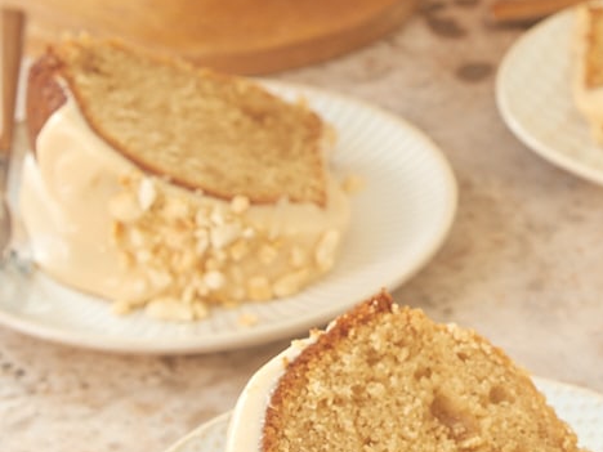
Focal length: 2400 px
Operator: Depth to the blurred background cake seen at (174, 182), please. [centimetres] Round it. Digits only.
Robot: 74
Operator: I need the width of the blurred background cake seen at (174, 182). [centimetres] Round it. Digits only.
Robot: 8
